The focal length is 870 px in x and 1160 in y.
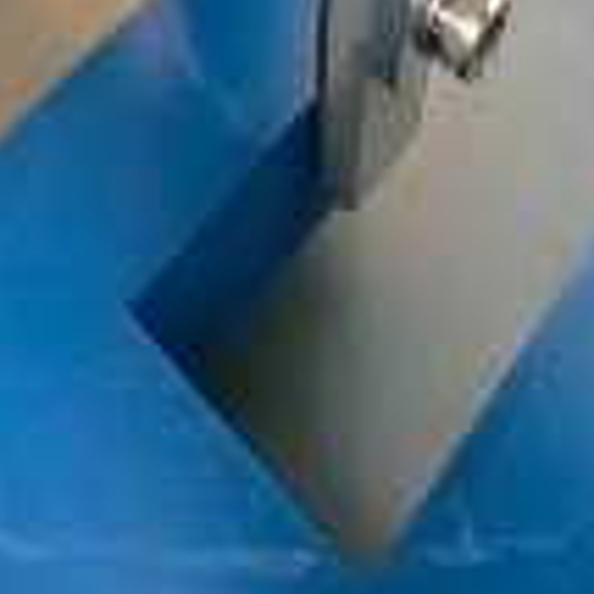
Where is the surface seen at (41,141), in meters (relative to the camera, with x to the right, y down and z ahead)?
(-0.041, -0.019, 0.135)

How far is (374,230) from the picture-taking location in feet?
0.59

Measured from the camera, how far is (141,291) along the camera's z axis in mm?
125

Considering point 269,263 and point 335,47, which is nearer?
point 335,47

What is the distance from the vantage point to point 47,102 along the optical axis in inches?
5.43

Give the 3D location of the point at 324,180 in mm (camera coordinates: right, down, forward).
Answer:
(4, -15, 147)

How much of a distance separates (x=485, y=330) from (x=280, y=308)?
0.04 meters

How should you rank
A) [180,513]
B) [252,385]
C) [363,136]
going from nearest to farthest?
[180,513] < [363,136] < [252,385]

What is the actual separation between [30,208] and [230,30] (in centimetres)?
4.1

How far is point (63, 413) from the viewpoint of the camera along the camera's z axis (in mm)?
117

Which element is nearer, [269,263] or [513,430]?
[513,430]

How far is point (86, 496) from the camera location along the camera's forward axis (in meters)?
0.11

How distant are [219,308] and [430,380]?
4.5 centimetres

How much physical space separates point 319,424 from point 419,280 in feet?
0.10

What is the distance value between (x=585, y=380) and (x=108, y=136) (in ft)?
0.25

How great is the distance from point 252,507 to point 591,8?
0.14m

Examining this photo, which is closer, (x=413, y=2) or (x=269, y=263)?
(x=413, y=2)

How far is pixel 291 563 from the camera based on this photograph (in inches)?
4.34

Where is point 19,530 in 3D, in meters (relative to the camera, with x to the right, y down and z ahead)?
(-0.036, 0.022, 0.110)

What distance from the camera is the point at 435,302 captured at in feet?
0.57

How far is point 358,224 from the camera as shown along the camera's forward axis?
0.590ft

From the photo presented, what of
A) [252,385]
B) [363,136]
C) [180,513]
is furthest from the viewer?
[252,385]

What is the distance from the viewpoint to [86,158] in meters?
0.13
